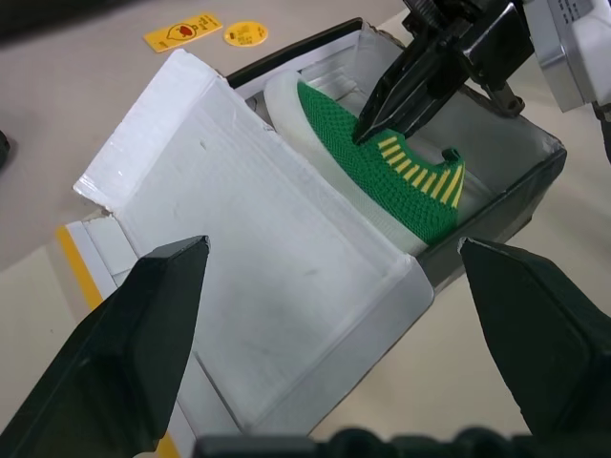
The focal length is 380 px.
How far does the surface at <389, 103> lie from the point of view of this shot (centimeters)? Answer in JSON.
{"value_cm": 20.6}
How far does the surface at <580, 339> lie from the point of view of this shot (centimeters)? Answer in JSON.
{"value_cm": 6.1}
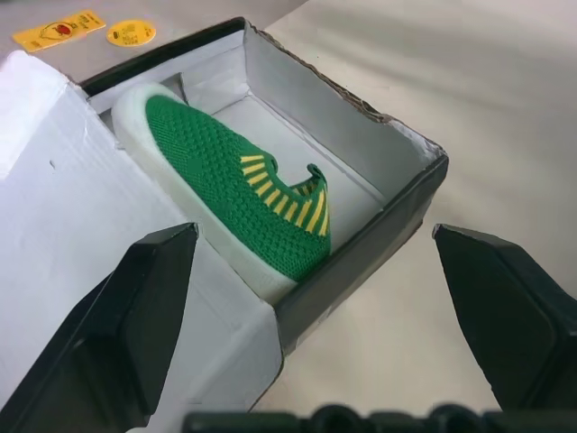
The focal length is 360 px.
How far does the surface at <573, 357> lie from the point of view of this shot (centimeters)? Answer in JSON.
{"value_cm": 5.9}
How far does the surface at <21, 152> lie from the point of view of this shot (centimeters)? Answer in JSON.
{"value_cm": 19.2}
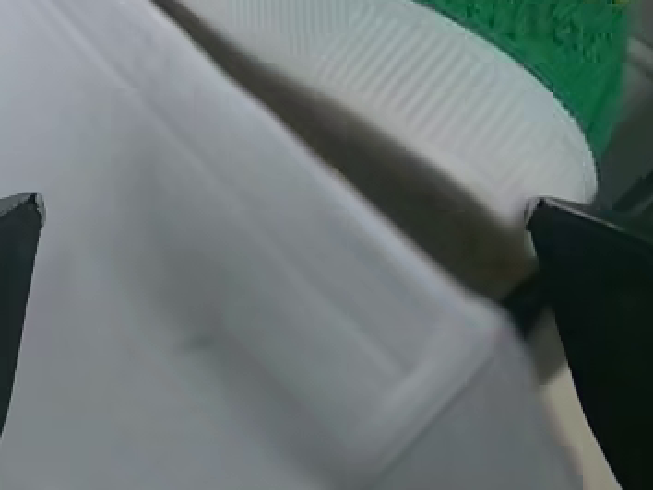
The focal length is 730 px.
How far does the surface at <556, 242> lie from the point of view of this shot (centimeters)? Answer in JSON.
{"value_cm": 10.1}
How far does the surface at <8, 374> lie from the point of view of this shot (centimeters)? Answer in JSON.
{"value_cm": 8.7}
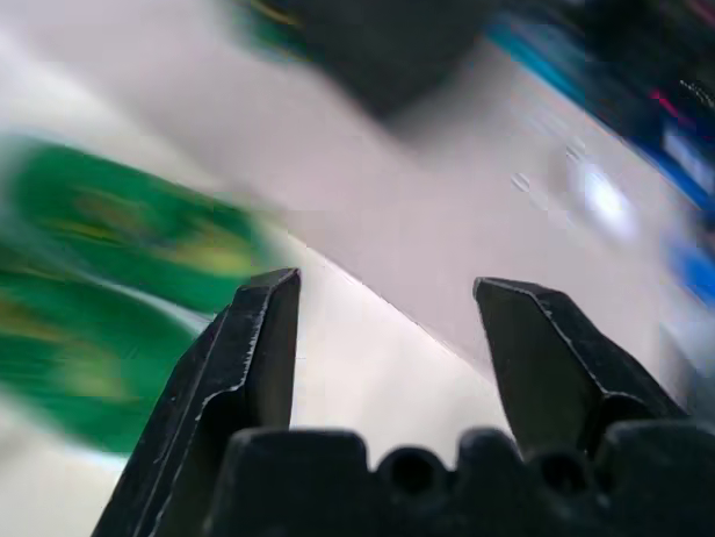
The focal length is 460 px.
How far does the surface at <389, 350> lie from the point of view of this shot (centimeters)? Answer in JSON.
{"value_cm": 27.7}
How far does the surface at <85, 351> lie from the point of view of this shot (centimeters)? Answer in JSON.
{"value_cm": 21.3}
